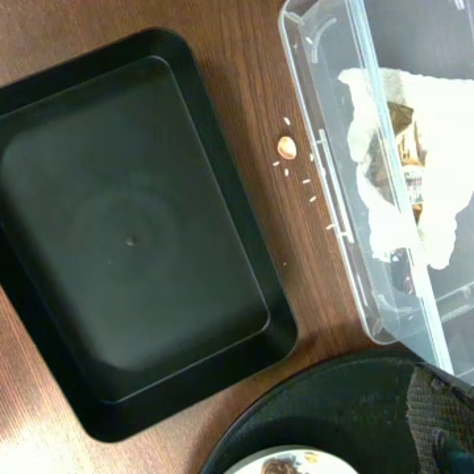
In the pointing direction, the distance still to close between the jaws and the shallow black tray @ (80, 158) is 25.2 cm.
To be in line with the shallow black tray @ (80, 158), the fingertips should slide 9.5 cm left.
